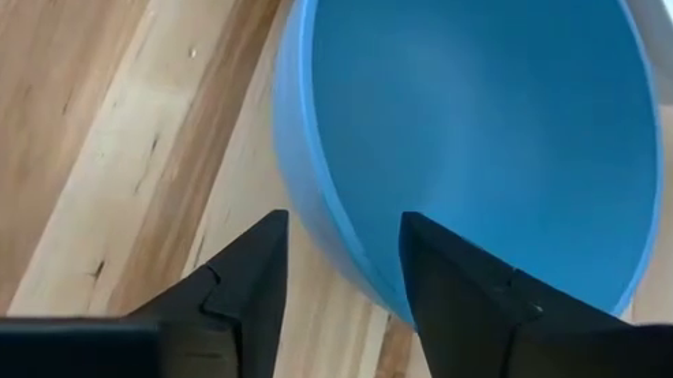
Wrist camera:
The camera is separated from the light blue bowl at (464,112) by 8 inches.
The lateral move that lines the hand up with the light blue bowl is 2 inches right.
